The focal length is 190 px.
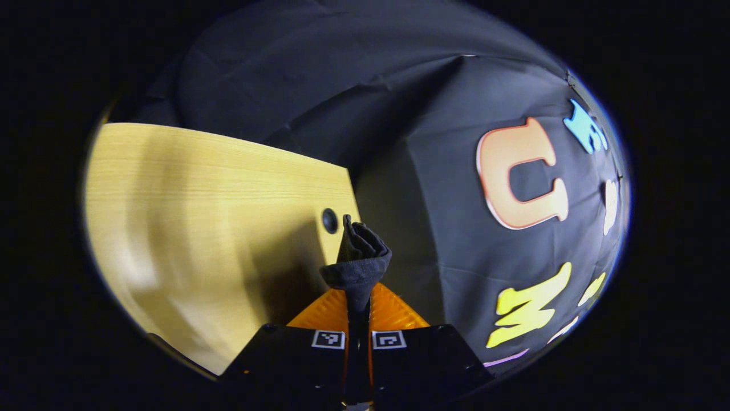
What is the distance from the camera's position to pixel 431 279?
1.420 feet

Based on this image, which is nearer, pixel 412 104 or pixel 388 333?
pixel 388 333

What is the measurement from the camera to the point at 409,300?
18.45 inches

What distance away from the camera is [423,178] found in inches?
16.32

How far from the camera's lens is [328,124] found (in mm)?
490

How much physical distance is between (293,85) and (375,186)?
1.292 ft

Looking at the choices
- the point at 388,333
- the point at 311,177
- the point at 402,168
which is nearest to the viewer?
the point at 388,333

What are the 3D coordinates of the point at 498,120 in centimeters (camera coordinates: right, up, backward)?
(34.1, 25.3, -32.3)

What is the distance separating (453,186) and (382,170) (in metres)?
0.18

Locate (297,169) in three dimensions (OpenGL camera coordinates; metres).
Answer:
(-0.124, 0.078, -0.313)

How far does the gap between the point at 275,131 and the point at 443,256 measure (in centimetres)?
65.7

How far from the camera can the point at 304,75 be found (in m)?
0.33

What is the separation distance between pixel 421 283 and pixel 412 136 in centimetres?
43.9

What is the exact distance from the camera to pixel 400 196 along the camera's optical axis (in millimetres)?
447

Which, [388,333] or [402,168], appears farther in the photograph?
[402,168]

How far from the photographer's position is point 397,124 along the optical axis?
0.42m

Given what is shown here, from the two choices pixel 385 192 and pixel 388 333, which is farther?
pixel 385 192

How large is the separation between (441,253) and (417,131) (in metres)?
0.35

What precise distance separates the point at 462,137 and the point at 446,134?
4.1cm

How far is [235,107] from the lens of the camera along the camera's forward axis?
1.211 feet

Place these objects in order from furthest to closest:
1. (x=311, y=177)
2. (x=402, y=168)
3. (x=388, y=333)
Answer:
1. (x=402, y=168)
2. (x=311, y=177)
3. (x=388, y=333)

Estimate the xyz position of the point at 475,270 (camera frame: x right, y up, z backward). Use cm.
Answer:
(28.7, -18.6, -38.8)

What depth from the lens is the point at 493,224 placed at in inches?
14.40
